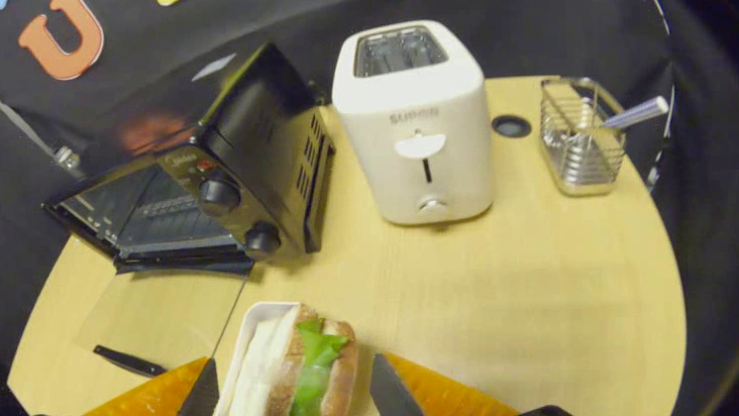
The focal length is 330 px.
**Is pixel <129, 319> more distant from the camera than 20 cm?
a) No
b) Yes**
b

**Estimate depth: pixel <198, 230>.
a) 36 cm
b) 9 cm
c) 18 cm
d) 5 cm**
a

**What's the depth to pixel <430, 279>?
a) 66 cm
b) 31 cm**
b

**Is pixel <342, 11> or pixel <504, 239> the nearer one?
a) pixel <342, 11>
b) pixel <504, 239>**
b

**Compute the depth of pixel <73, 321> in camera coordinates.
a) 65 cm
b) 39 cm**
b

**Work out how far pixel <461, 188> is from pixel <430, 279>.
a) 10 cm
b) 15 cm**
a

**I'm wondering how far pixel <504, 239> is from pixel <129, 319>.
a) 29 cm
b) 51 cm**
b

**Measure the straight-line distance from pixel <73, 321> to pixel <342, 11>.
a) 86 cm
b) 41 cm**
a

